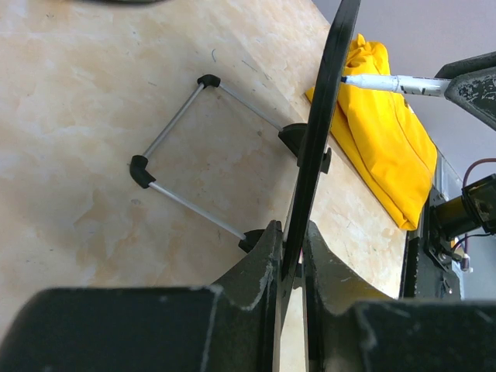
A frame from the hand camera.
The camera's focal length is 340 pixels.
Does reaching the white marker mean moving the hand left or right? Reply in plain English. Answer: Right.
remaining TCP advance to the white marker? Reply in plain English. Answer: Around 8.2cm forward.
